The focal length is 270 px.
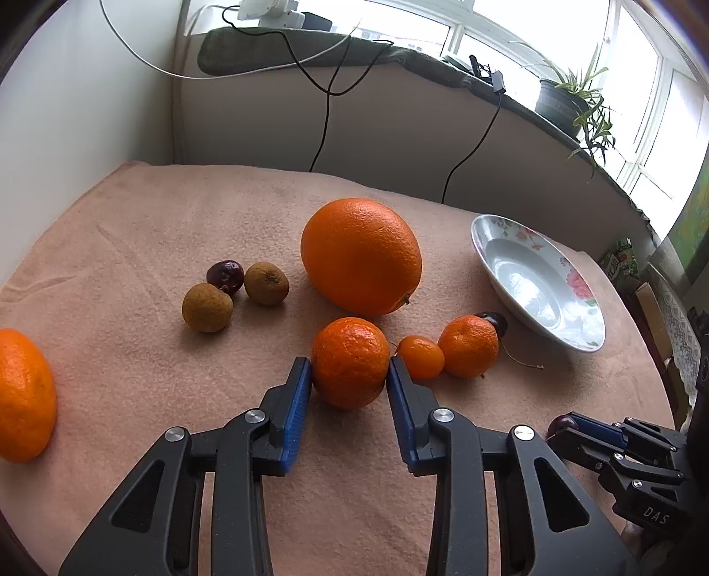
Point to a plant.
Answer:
(572, 100)

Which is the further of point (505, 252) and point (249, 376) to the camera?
point (505, 252)

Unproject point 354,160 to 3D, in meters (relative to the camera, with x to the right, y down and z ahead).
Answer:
(0.009, -0.218, 0.403)

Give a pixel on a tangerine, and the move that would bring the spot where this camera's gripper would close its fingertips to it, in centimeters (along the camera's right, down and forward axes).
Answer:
(350,360), offset (0.1, -0.9, -2.5)

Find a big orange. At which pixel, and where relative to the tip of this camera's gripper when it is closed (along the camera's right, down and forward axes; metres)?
[361, 255], offset (0.007, -0.054, 0.004)

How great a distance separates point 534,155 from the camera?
15.33 inches

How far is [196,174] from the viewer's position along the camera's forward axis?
0.247 meters

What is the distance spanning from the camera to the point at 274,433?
0.072 meters

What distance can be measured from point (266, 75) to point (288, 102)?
0.058 metres

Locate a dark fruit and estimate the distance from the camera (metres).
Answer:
[226, 274], 0.149 metres

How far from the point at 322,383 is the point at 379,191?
0.253 meters

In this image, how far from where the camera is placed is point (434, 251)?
236mm

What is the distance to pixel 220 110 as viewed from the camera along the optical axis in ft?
1.067

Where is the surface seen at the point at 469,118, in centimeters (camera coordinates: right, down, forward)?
(19.9, -29.2, 34.9)

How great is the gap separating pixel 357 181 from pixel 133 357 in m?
0.410

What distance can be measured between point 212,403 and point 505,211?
0.582 m

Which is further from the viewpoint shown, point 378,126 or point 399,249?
point 378,126

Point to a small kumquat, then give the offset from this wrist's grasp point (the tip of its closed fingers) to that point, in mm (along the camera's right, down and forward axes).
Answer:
(421, 357), offset (38, -2, 6)

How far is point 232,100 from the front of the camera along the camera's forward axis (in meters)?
0.316

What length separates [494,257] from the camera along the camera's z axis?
0.793ft

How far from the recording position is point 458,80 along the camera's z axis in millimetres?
304

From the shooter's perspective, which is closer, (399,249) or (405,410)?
(405,410)
